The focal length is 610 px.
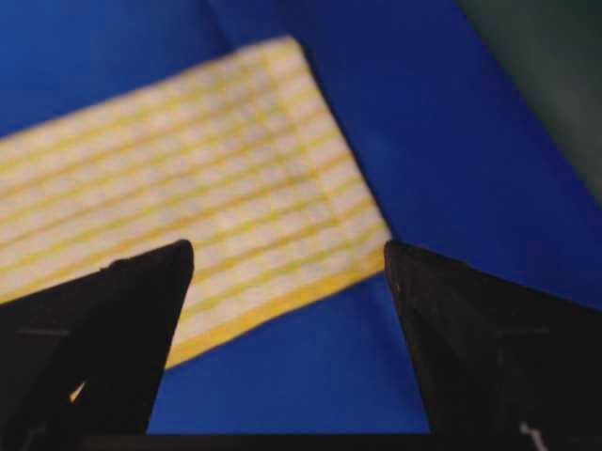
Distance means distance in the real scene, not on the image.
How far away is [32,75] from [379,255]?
21.4 centimetres

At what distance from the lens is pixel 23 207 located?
30.0 centimetres

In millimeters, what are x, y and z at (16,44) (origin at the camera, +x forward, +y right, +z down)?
(345, -159, -107)

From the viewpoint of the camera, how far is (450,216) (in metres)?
0.300

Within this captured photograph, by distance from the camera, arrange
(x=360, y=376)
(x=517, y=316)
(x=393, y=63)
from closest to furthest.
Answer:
(x=517, y=316) → (x=360, y=376) → (x=393, y=63)

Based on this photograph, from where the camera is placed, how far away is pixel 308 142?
12.45 inches

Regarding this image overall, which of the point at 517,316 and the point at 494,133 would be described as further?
the point at 494,133

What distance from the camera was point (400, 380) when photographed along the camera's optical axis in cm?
26.5

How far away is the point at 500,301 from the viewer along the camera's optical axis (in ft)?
0.326

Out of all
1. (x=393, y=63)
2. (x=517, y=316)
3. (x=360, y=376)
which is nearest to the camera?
(x=517, y=316)

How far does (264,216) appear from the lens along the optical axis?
29.8 cm

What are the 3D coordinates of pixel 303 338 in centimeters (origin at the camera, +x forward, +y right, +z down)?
(27.3, 0.3, 4.7)

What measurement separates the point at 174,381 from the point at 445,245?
140mm

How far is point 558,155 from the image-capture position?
314 mm

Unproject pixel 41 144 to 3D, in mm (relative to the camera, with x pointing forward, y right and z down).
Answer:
(316, -132, -47)

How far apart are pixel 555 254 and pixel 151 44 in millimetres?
242

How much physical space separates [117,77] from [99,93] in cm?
1.4

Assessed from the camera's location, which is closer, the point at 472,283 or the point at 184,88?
the point at 472,283

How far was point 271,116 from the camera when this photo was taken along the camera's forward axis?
0.323m

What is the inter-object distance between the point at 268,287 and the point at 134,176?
0.091m

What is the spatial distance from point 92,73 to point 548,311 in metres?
0.303

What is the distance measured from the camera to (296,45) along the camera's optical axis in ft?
1.126
